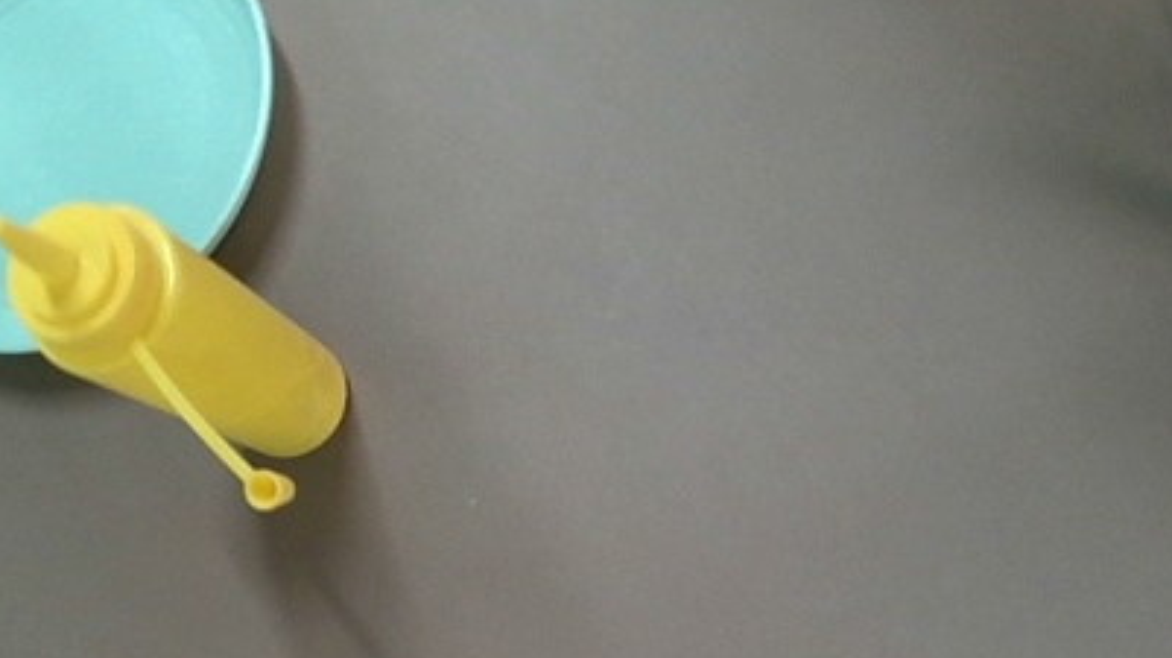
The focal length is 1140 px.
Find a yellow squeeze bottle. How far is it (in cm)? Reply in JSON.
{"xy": [130, 308], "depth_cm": 28.8}
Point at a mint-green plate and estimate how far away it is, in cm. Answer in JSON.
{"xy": [77, 51], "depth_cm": 48.0}
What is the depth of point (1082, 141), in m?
0.390
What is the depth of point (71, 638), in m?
0.444
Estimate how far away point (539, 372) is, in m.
0.419
